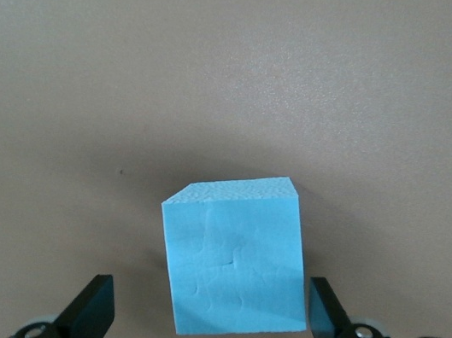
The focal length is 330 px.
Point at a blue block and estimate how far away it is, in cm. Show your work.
Pixel: (233, 231)
Edges: (167, 262), (301, 253)
Size in pixels = √((301 − 167)² + (262 − 253)²) = 134 px
Physical size ≈ 5.5 cm
Depth = focal length × physical size ÷ size in pixels = 330 × 5.5 ÷ 134 = 13.5 cm
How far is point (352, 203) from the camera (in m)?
0.191
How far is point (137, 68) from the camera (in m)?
0.194
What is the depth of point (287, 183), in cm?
16.9
